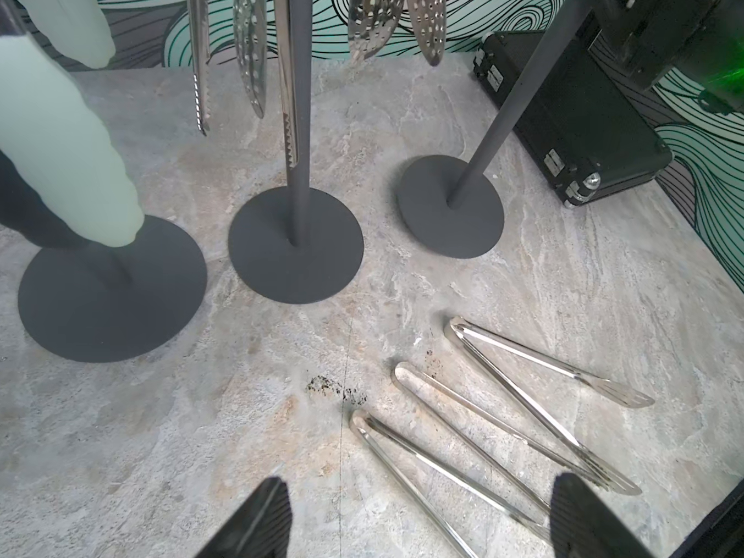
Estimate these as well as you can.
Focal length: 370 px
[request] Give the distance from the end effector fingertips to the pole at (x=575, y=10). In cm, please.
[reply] 30.8 cm.
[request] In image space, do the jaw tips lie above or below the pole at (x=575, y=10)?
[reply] Below.
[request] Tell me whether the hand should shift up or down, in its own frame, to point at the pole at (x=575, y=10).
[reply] Up.
